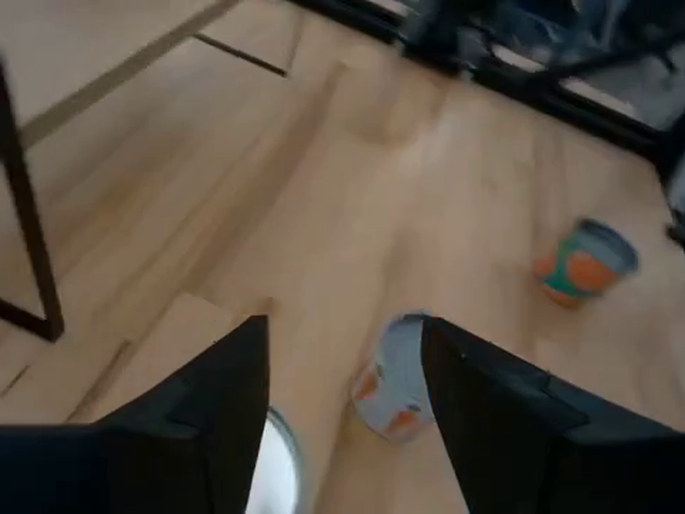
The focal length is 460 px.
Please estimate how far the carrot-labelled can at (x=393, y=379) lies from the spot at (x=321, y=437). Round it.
Looks like 2 inches.

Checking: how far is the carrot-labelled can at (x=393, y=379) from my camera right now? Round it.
11 inches, roughly.

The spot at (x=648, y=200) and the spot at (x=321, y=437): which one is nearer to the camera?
The spot at (x=321, y=437), I think.

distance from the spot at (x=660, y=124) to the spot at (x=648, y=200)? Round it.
About 7 inches.

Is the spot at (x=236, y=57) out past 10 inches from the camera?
yes

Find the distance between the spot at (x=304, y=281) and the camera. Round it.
Roughly 14 inches.

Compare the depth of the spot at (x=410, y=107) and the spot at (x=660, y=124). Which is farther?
The spot at (x=660, y=124).

